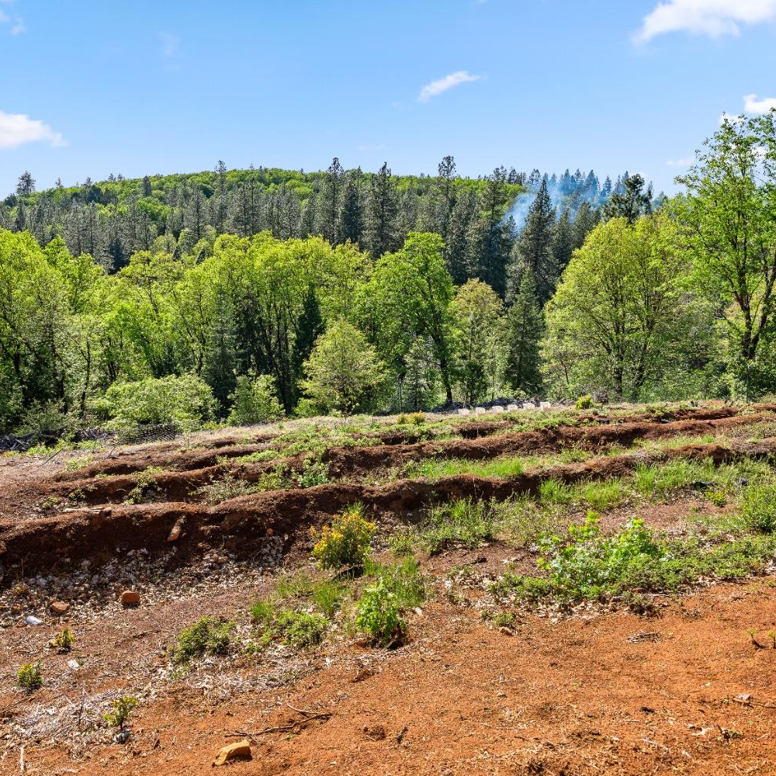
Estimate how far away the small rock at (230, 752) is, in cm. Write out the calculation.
Edges: (213, 762), (252, 754)
Actual span ≈ 32.1 cm
Apparent span = √((252 - 213)² + (762 - 754)²) = 40 px
Focal length ≈ 540 px
Depth = focal length · actual span / apparent span = 540 · 32.1 / 40 = 433.4 cm
